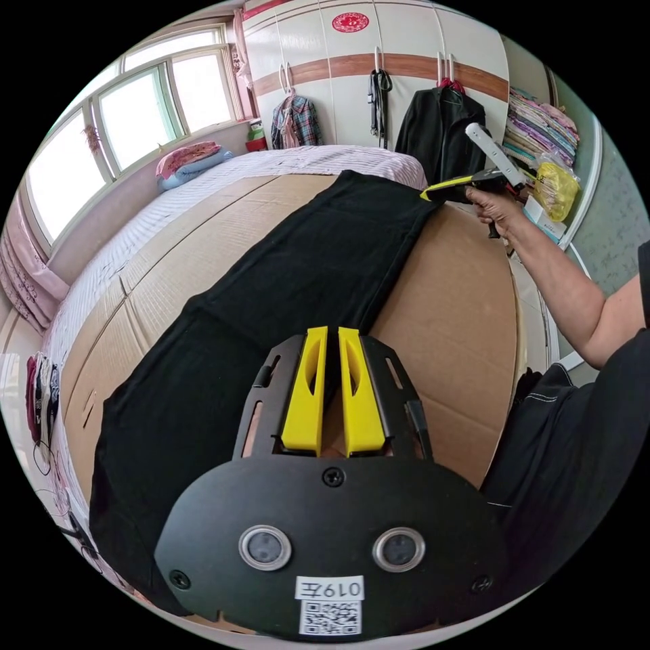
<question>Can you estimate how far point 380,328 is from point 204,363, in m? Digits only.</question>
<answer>0.300</answer>
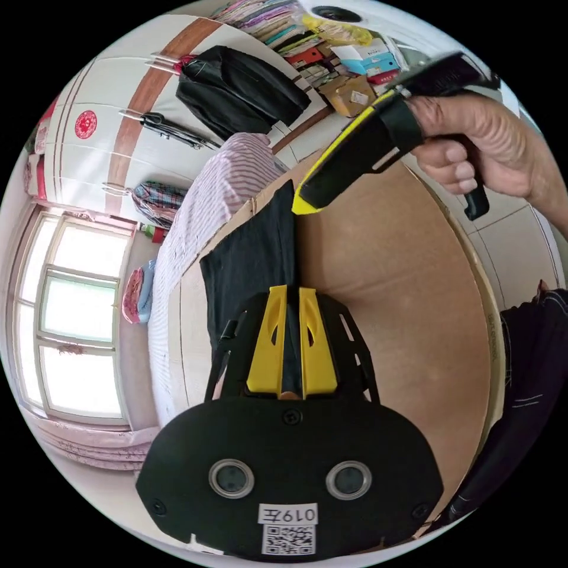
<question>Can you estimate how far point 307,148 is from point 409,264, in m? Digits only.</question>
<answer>1.972</answer>
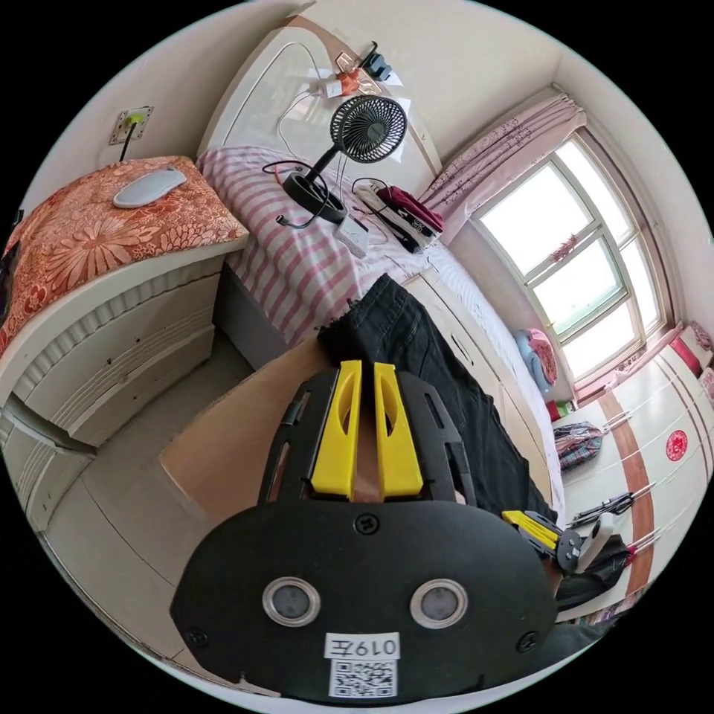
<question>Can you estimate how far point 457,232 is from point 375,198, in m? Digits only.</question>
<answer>2.262</answer>
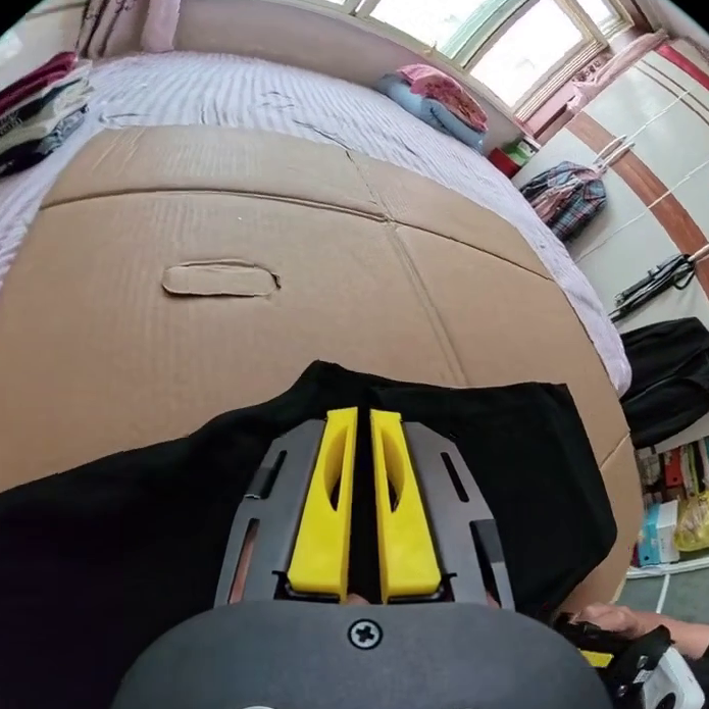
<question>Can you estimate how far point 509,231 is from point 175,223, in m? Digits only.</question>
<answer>1.189</answer>
